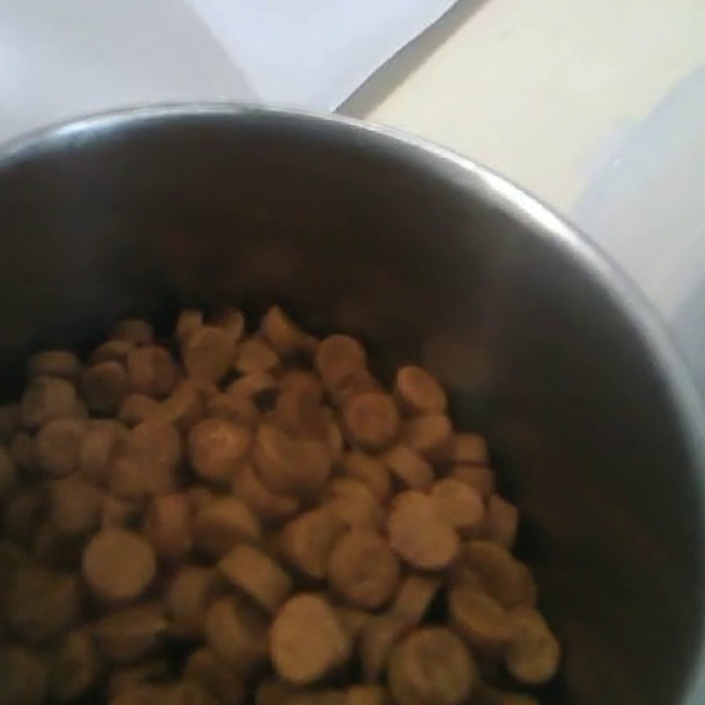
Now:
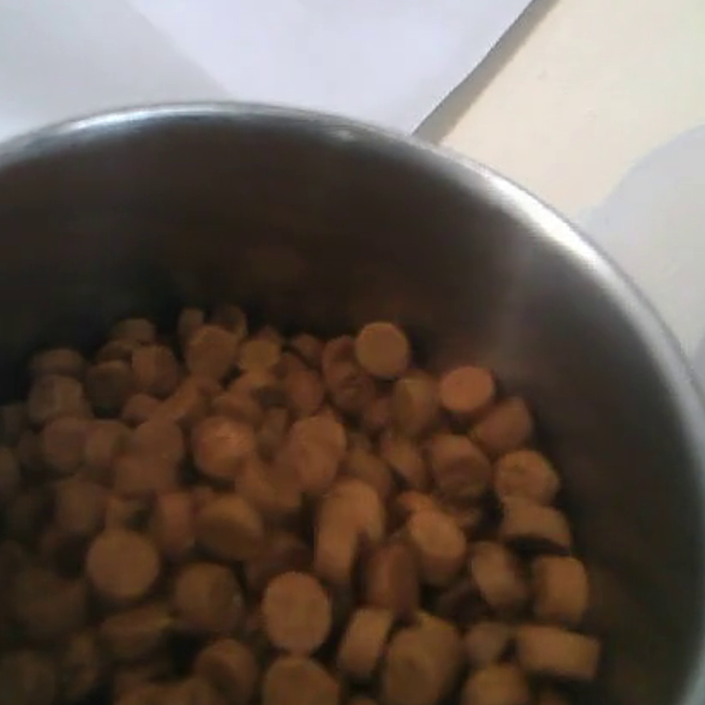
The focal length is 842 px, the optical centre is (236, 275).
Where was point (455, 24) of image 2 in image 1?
out of view
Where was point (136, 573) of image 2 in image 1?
on the gripper
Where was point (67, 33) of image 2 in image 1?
out of view
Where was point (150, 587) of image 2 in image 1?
on the gripper
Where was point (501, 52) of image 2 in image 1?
[461, 9]
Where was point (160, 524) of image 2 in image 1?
on the gripper
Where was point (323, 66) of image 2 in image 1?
out of view
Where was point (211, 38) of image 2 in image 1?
out of view
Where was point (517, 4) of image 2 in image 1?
out of view
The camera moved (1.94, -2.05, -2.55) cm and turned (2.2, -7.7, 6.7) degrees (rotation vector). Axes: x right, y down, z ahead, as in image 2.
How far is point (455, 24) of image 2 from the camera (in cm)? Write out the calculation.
Same point in image 1: out of view, so can't triangulate
Depth by eye ≈ 46.7 cm
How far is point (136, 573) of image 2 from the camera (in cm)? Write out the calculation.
Same point in image 1: it moves with the camera, so can't triangulate
Depth by eye ≈ 7.2 cm
